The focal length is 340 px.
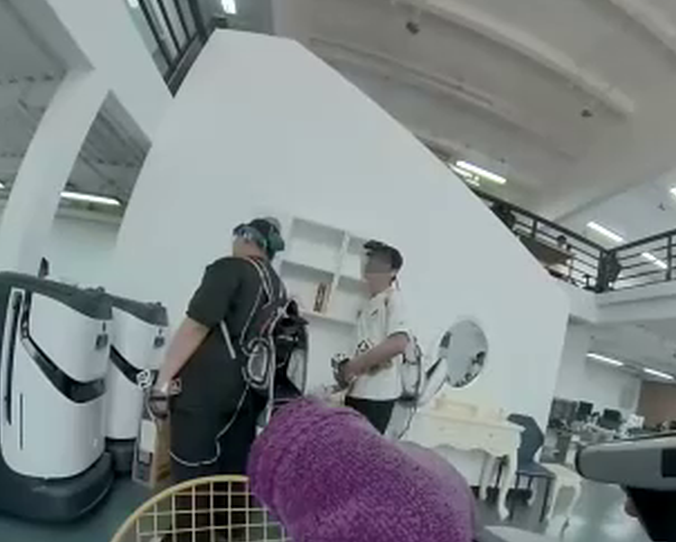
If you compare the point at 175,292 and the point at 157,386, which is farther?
the point at 175,292

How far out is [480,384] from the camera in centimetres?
254.3

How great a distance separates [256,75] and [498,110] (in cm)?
459.6

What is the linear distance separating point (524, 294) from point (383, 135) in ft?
6.169

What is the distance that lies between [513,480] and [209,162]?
3519 mm

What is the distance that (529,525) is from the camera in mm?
1778

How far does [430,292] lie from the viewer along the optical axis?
8.756 ft

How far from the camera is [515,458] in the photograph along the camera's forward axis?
202.2 centimetres

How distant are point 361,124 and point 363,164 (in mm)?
400

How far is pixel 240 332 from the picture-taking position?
1417 millimetres

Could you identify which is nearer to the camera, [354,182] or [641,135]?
[354,182]

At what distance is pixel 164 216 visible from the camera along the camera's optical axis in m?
2.764

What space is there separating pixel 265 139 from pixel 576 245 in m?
4.831

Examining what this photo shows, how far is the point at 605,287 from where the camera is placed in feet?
14.149

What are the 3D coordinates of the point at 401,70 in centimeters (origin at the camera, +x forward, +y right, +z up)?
(601.4, 97.8, 370.8)

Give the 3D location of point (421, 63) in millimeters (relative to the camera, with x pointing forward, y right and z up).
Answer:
(5738, 1277, 3736)

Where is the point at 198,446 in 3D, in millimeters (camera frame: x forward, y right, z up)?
(1271, -605, -675)

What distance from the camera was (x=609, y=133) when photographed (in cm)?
484.4

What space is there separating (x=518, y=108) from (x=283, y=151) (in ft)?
16.470

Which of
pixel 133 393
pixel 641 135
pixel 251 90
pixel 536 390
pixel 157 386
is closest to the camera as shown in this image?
pixel 157 386

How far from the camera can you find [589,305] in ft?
13.712

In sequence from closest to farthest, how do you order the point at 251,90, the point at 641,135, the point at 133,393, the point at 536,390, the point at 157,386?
the point at 157,386 < the point at 133,393 < the point at 536,390 < the point at 251,90 < the point at 641,135
